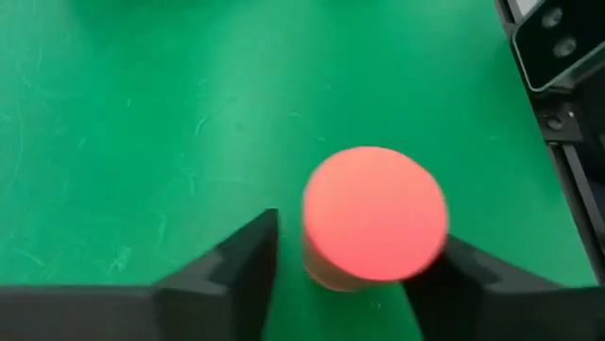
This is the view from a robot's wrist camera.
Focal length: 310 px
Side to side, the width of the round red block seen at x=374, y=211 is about 3.3 cm.
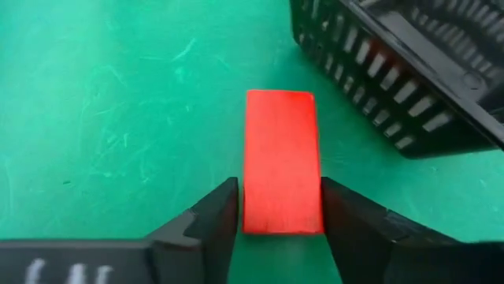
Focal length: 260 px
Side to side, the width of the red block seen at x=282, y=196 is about 3.0 cm.
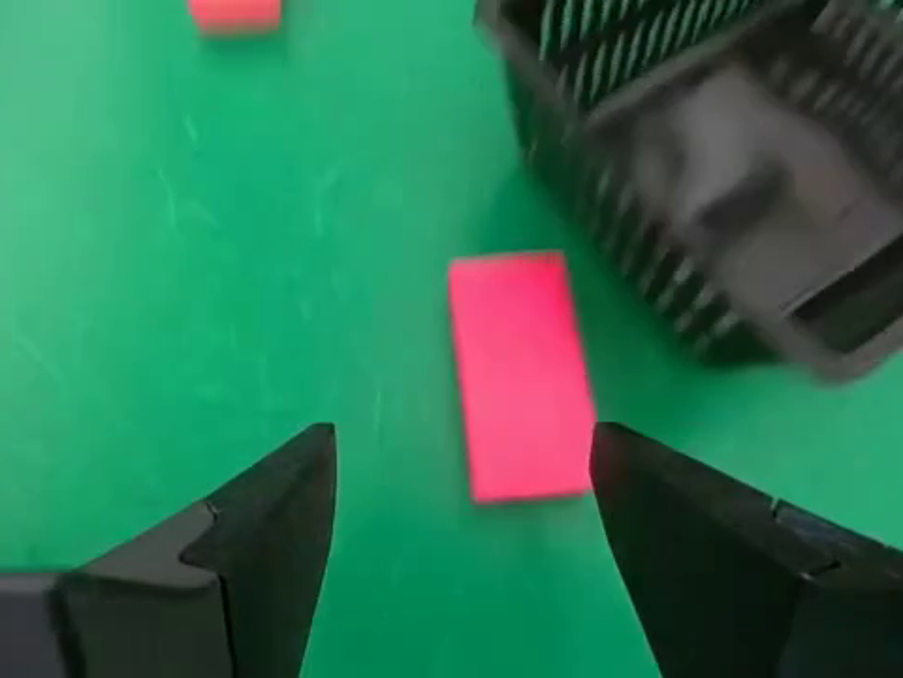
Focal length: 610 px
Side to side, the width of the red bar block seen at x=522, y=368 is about 3.1 cm.
